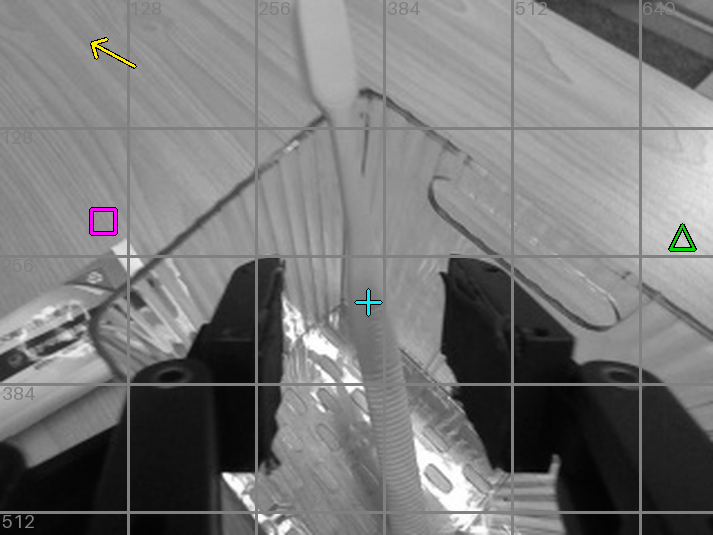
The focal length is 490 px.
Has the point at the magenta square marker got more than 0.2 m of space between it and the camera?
Yes.
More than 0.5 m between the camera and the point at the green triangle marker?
No.
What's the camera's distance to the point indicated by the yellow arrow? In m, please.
0.295
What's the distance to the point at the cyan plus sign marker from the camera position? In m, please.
0.132
